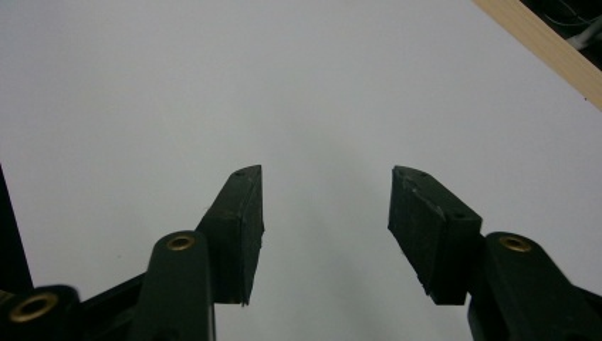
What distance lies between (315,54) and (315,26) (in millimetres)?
41

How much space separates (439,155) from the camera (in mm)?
272

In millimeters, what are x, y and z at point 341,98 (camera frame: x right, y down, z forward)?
(38, -67, 289)

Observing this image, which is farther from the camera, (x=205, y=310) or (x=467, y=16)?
(x=467, y=16)

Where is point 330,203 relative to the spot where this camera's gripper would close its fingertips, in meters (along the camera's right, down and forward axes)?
(0.014, 0.020, 0.130)

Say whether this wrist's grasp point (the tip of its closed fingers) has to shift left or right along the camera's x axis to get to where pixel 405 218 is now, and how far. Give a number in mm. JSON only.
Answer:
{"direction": "right", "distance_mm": 21}

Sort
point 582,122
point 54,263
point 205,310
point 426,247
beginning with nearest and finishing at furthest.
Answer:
point 205,310 → point 426,247 → point 54,263 → point 582,122

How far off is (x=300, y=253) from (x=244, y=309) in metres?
0.052

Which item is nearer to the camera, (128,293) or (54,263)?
(128,293)

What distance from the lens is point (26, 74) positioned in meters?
0.268

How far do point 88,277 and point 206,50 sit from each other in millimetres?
216

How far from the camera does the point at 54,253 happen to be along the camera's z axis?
209 millimetres

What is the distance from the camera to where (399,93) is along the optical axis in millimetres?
299

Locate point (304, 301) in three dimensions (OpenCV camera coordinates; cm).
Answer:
(0.3, 9.0, 21.1)

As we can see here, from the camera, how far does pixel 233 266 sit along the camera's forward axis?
0.073 meters

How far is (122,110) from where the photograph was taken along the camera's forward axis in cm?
26.1

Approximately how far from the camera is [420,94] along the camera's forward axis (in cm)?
30.1

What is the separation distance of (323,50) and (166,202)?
208mm

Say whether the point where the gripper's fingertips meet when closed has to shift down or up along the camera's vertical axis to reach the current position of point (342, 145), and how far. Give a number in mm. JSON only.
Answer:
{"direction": "up", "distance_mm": 28}

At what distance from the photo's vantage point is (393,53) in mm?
322

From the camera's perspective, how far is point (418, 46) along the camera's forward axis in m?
0.331

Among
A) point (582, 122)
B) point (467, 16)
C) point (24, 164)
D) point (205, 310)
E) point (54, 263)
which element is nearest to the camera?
point (205, 310)

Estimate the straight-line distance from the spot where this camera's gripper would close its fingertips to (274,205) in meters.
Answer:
0.130

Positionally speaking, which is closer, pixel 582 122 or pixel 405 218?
pixel 405 218

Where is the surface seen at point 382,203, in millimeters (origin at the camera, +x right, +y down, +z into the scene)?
(66, 27, 247)

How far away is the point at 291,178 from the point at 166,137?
0.109 m

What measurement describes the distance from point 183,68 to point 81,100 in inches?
3.52
